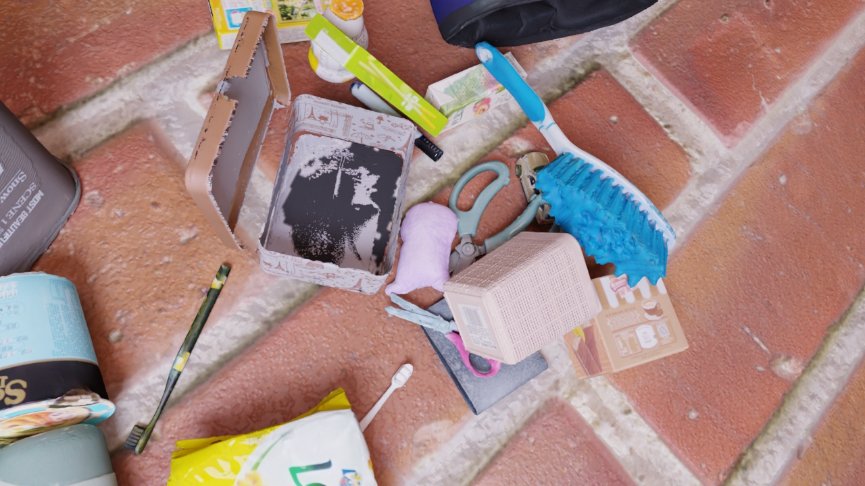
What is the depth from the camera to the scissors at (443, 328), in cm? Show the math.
Edges: (390, 294), (497, 373)
Physical span across the view ~ 13.6 cm
Span in the image = sqrt((497 - 390)**2 + (373 - 294)**2) = 133 px
Focal length ~ 620 px
Distance = focal length * physical span / span in the image = 620 * 13.6 / 133 = 63.4 cm
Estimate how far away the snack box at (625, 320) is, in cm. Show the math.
Edges: (564, 339), (671, 304)
Physical span across the view ~ 12.0 cm
Span in the image = sqrt((671 - 564)**2 + (339 - 304)**2) = 113 px
Distance = focal length * physical span / span in the image = 620 * 12.0 / 113 = 65.8 cm
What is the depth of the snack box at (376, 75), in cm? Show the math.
Edges: (309, 22), (442, 129)
Physical span across the view ~ 17.6 cm
Span in the image = sqrt((442 - 309)**2 + (129 - 22)**2) = 171 px
Distance = focal length * physical span / span in the image = 620 * 17.6 / 171 = 63.8 cm
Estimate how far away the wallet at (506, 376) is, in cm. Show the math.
Edges: (440, 299), (505, 396)
Physical span across the view ~ 12.2 cm
Span in the image = sqrt((505 - 440)**2 + (396 - 299)**2) = 117 px
Distance = focal length * physical span / span in the image = 620 * 12.2 / 117 = 64.6 cm
